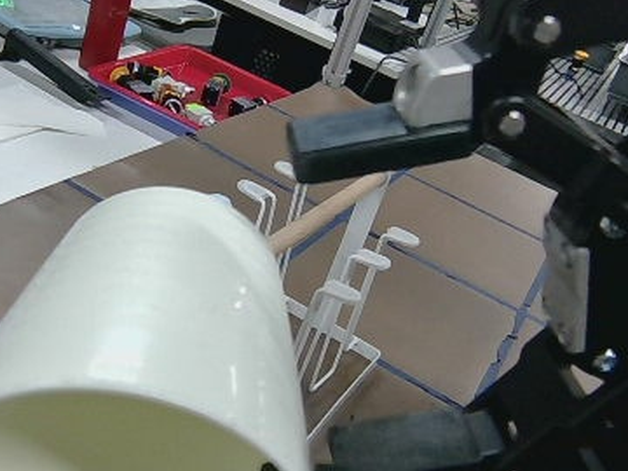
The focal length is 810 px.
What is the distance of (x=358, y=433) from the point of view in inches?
8.81

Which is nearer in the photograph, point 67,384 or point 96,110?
point 67,384

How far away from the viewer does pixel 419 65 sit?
168mm

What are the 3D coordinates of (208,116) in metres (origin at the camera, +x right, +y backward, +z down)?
(-0.164, -1.238, -0.185)

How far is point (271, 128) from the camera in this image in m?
1.165

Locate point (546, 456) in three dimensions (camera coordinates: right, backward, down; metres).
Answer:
(0.060, -0.215, 0.057)

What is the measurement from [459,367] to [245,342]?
26.87 inches

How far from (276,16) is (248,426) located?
1.881 meters

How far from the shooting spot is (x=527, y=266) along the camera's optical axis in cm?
105.0

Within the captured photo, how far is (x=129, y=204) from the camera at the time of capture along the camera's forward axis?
17.2 centimetres

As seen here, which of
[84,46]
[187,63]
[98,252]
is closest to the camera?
[98,252]

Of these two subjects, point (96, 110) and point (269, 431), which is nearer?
point (269, 431)

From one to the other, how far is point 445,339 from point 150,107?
61.7 cm

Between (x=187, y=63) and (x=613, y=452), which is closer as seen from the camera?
(x=613, y=452)

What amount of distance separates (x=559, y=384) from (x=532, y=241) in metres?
0.942

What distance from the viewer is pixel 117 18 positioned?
1.258m

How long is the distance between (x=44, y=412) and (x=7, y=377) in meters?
0.040

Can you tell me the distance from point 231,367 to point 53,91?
3.817ft

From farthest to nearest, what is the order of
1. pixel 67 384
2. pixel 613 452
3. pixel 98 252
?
pixel 613 452, pixel 98 252, pixel 67 384

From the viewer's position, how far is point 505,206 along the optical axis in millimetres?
1202

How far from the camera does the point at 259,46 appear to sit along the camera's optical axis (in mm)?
2026

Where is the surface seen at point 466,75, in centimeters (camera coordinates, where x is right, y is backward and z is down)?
(3.1, -16.5, -3.2)

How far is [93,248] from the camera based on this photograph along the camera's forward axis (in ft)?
0.512
